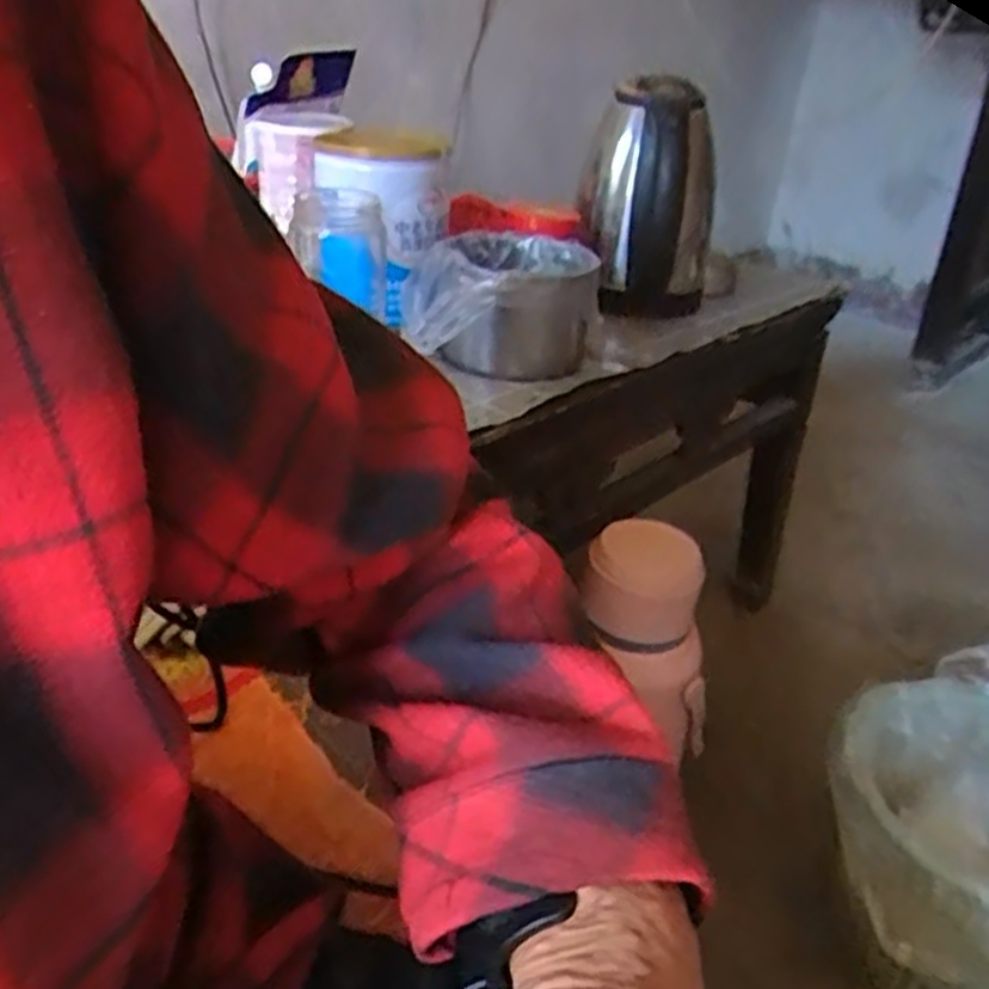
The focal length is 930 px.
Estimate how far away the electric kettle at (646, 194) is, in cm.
97.3
